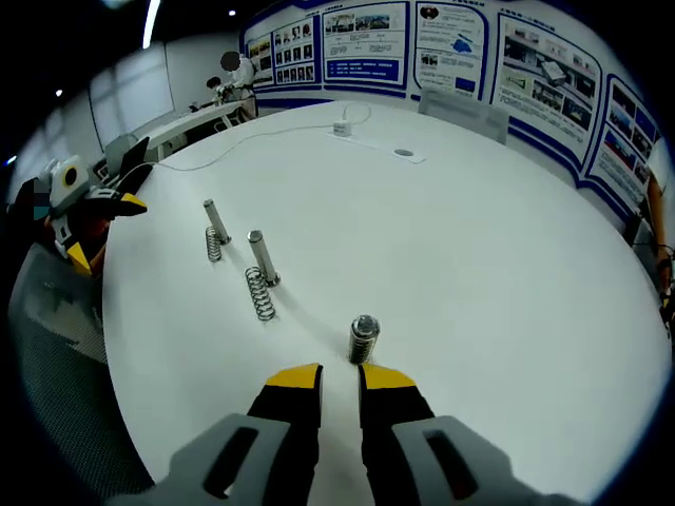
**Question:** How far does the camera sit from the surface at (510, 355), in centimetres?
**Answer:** approx. 14.1 centimetres

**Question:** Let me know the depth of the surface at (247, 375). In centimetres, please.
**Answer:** approx. 14.0 centimetres

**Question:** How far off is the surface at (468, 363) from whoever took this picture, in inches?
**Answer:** approx. 5.6 inches

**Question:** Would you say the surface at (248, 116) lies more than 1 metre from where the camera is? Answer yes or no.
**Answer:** yes

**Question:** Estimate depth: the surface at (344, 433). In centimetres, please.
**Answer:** approx. 11.5 centimetres

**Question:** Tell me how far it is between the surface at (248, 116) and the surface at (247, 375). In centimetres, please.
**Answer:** approx. 264.5 centimetres

